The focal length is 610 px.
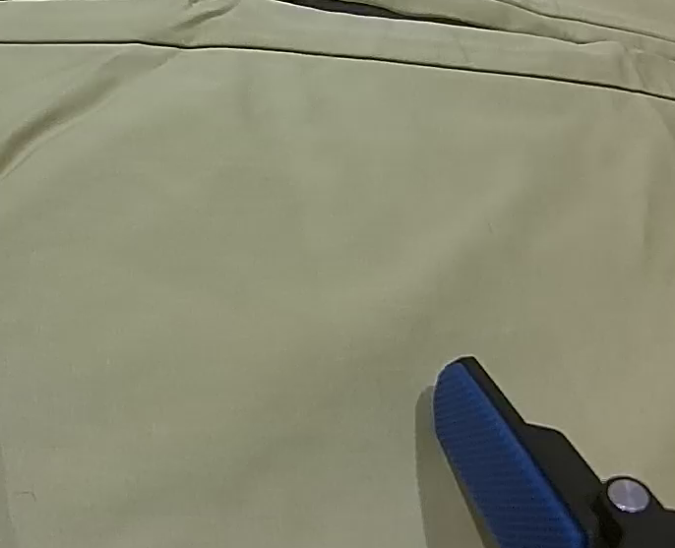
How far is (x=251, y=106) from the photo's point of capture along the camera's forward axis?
0.173 m

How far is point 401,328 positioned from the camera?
137 millimetres

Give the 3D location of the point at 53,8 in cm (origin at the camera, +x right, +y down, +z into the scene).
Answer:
(-9.9, -9.6, 18.6)

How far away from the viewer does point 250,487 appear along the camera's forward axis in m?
0.110

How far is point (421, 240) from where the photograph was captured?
6.04 inches

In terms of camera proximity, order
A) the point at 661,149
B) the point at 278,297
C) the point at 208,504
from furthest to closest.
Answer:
the point at 661,149, the point at 278,297, the point at 208,504

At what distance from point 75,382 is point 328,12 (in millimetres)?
160

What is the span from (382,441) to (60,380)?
0.217 ft

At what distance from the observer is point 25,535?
0.094m

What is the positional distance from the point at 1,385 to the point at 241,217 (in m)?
0.069

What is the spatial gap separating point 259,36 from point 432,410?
13.5cm

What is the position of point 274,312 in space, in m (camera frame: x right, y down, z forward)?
(-0.014, 0.008, 0.134)

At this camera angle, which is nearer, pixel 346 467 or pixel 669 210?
pixel 346 467

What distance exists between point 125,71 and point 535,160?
0.431 ft

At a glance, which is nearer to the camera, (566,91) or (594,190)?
(594,190)

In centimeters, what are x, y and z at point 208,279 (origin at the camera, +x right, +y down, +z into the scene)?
(-2.9, 0.1, 13.5)

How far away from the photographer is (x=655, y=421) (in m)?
0.134

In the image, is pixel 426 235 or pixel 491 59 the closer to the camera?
pixel 426 235

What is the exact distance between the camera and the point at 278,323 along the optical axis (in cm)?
13.2

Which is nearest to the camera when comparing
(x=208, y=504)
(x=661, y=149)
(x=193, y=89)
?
(x=208, y=504)

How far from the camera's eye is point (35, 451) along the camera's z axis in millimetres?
104

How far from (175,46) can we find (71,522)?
0.150 metres

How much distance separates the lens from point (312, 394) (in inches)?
4.87
